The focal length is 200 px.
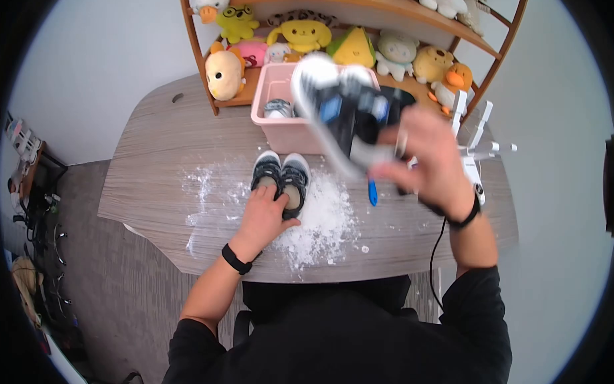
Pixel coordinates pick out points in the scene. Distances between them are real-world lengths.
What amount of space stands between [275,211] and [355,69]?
1.017 ft

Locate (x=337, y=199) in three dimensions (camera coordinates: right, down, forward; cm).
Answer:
(8.3, 2.0, 55.3)

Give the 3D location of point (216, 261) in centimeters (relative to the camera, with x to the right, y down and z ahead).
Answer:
(-18.9, 14.5, 38.0)

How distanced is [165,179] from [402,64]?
98.9 centimetres

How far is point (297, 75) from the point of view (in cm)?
22.6

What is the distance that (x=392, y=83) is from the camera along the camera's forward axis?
2.301ft

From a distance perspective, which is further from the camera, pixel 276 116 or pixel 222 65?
pixel 222 65

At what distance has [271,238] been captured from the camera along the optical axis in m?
0.417

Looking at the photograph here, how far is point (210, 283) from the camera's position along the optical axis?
13.79 inches

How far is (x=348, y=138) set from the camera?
7.97 inches

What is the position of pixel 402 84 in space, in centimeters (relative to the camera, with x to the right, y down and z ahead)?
(40.0, -44.8, 70.5)

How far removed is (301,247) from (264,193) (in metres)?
0.167

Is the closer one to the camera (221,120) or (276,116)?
(276,116)

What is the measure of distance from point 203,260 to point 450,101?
3.330ft

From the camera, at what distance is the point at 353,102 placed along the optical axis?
20.2cm

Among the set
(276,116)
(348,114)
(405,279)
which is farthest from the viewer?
(405,279)

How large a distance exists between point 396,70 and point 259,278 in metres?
0.900

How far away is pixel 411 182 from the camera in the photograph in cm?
21.5

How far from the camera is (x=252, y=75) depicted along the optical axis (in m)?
0.669

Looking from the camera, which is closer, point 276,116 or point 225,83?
point 276,116

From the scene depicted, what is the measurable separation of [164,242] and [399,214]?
0.695 metres

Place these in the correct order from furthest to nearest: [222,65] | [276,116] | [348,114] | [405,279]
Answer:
[405,279] → [222,65] → [276,116] → [348,114]

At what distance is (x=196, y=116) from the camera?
63.0cm
